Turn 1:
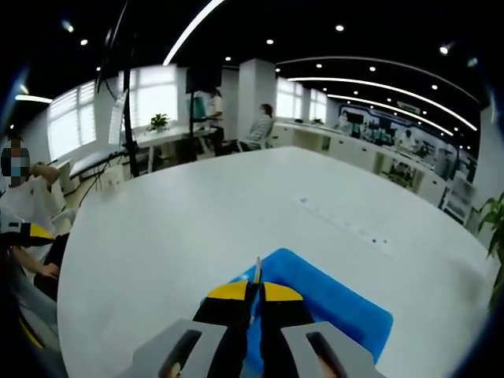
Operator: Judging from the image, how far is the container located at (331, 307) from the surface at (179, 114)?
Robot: 4.98 m.
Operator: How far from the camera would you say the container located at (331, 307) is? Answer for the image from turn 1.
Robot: 0.15 m.
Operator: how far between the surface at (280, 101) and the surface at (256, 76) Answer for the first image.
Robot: 1.71 m.
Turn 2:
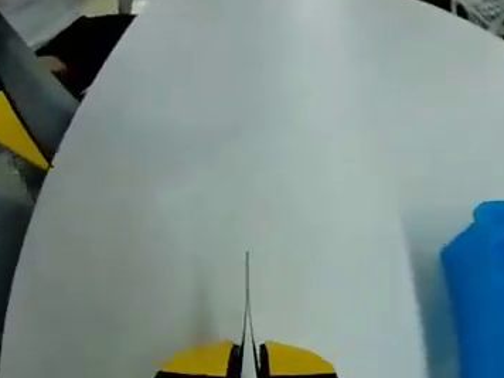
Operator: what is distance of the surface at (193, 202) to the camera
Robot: 0.18 m.
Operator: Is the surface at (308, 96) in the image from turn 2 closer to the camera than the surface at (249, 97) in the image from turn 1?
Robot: Yes.
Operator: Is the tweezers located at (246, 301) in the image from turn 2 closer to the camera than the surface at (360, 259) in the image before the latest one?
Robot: Yes.
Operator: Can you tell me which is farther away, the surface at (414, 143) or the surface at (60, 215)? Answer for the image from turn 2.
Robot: The surface at (414, 143).
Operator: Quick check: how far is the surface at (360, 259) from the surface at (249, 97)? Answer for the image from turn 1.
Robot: 4.39 m.
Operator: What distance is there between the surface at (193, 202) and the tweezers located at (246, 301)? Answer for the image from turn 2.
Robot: 0.07 m.
